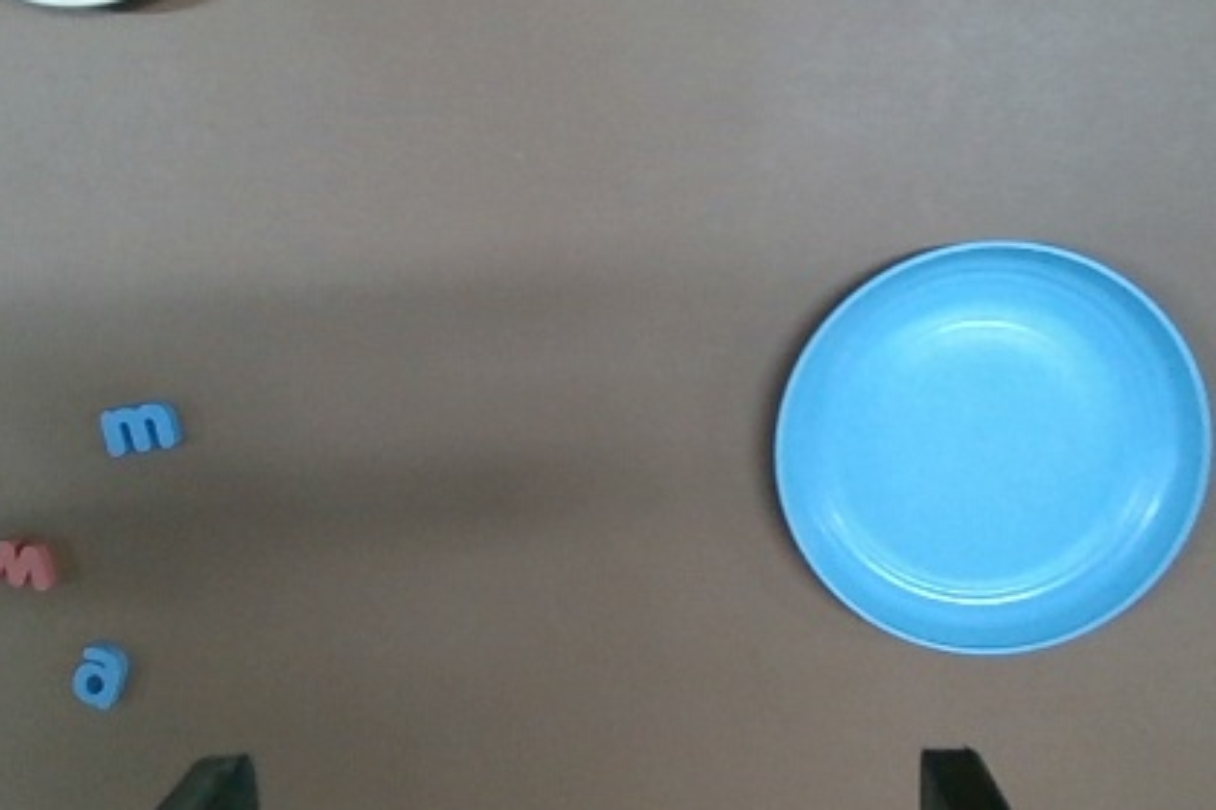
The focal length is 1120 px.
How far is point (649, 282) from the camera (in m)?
0.540
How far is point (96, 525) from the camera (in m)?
0.585
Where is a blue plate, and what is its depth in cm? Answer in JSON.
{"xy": [991, 429], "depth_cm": 53.7}
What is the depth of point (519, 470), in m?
0.561
